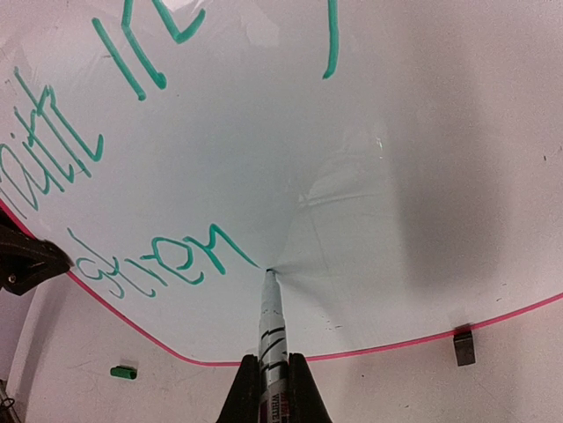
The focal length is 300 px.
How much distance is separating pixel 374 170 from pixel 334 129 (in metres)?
0.02

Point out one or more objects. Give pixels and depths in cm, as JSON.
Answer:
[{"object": "cap", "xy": [123, 372], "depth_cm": 30.0}, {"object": "white marker", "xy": [271, 330], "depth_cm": 10.2}]

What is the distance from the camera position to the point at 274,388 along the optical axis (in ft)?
0.24

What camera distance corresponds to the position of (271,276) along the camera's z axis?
0.458 ft

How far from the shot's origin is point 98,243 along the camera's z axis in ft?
0.48

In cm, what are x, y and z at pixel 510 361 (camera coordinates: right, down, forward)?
(16.9, 10.6, 15.2)

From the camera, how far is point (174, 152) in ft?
0.35

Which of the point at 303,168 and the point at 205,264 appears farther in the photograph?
the point at 205,264

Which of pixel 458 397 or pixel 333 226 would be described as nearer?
pixel 333 226

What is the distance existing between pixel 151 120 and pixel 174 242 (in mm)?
62

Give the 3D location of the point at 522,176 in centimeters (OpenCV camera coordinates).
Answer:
(10.2, -1.5, 9.5)

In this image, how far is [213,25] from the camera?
75 mm

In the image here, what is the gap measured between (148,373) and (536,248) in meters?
0.37

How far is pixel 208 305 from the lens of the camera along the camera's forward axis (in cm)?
17.3

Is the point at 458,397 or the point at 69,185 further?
the point at 458,397

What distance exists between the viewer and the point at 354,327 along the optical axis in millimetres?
175

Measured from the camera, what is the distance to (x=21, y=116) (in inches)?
3.82

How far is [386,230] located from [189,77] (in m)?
0.10
